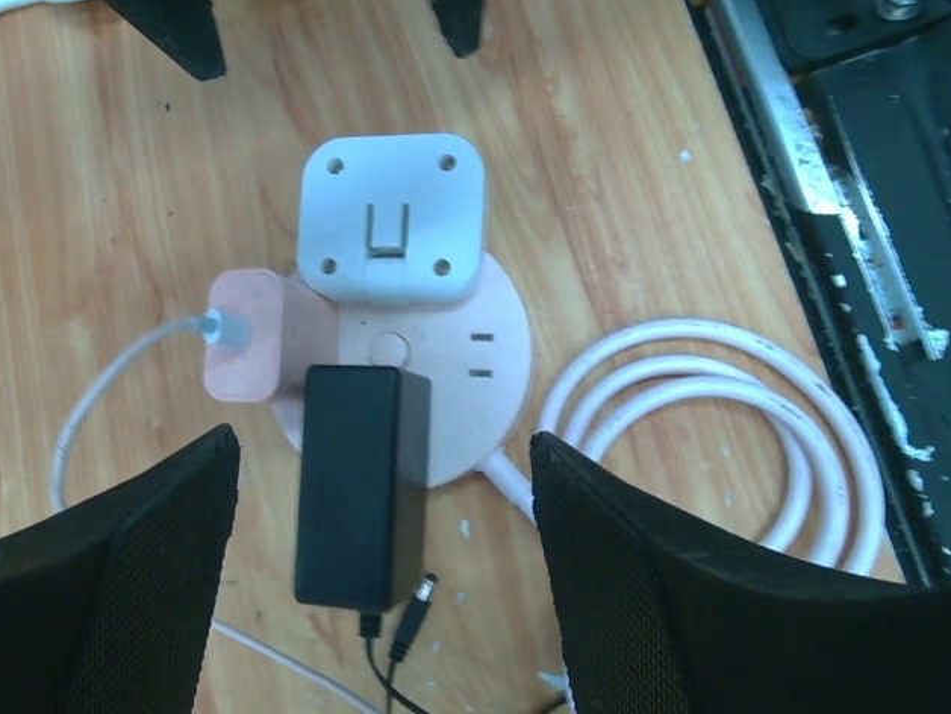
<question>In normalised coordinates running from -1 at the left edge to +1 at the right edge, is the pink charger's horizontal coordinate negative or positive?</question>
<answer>negative</answer>
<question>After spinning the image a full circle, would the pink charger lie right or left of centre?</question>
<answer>left</answer>
